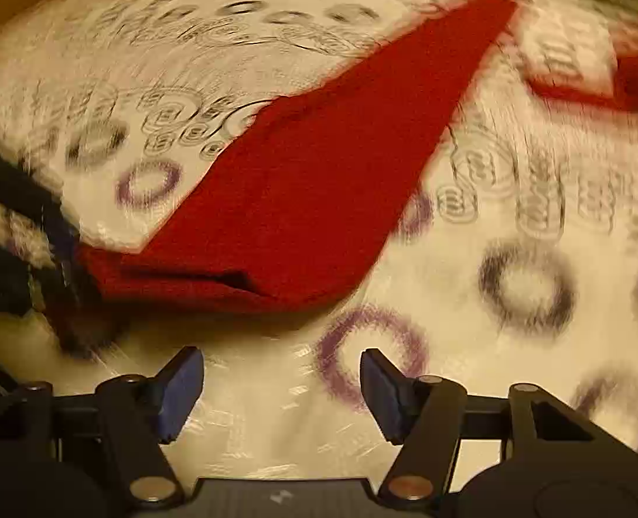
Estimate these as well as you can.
The camera is separated from the red garment at [310, 192] by 29.6 cm.
The distance from the spot at pixel [91, 208] to the red garment at [310, 192] is 17.3 cm.
The estimated depth of the spot at pixel [601, 124] from the camera is 36.0 cm.
